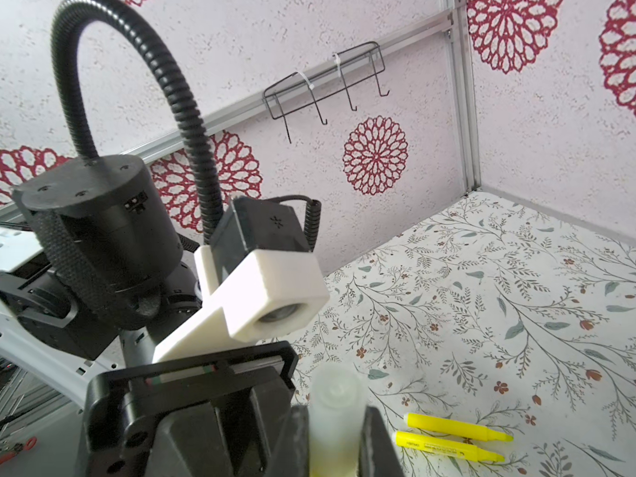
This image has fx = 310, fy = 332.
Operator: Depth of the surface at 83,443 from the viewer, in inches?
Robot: 5.0 in
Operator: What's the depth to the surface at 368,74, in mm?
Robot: 646 mm
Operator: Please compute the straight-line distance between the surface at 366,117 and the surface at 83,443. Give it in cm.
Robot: 69.3 cm
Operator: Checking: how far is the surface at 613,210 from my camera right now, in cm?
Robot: 52.8 cm
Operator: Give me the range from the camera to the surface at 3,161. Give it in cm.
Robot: 55.3 cm
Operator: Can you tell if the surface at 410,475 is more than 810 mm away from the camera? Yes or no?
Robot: no
